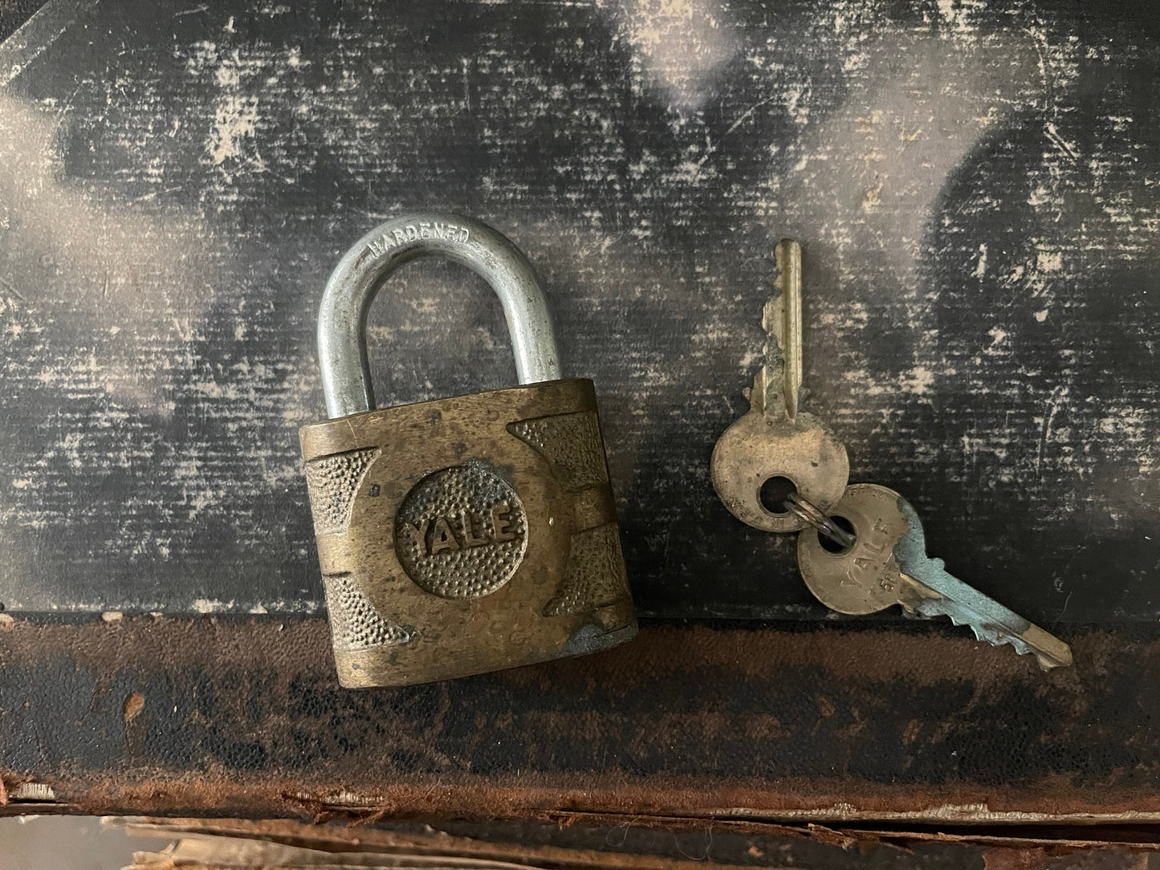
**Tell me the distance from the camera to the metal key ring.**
19 cm

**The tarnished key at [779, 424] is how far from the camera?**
19 cm

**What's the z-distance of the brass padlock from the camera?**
17 cm

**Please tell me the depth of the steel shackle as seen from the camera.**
17 cm

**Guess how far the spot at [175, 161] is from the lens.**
20 cm

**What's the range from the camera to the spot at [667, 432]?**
20 cm

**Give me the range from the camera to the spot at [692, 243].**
20 cm

